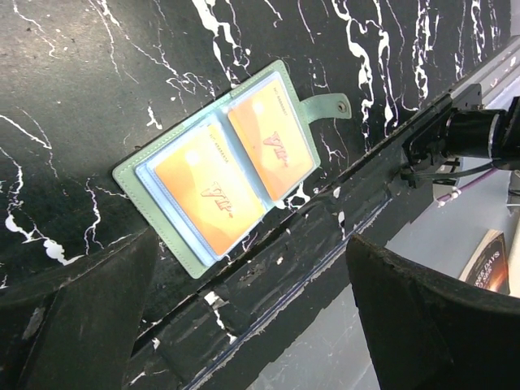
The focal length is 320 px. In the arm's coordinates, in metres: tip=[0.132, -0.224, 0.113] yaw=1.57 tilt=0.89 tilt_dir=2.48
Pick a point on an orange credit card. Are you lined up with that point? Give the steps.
Orange credit card: at (203, 176)
Where the gripper would land, going straight down: (173, 203)
Gap right in the picture: about 0.023 m
Gap up in the picture: about 0.016 m
Picture right, in the arm's axes = (cos(yaw), sin(yaw)) = (cos(1.57), sin(1.57)) = (0.001, 1.000)
Picture up, in the arm's axes = (-sin(yaw), cos(yaw)) = (-1.000, 0.001)
Move = gap right * picture right + gap up * picture up = 0.023 * (0.001, 1.000) + 0.016 * (-1.000, 0.001) = (-0.016, 0.023) m
New position = tip + move = (0.132, -0.224) + (-0.016, 0.023) = (0.116, -0.201) m
Distance to move = sqrt((-0.016)^2 + 0.023^2) = 0.028 m
Lined up (within 0.02 m)? 0.028 >= 0.02, so no
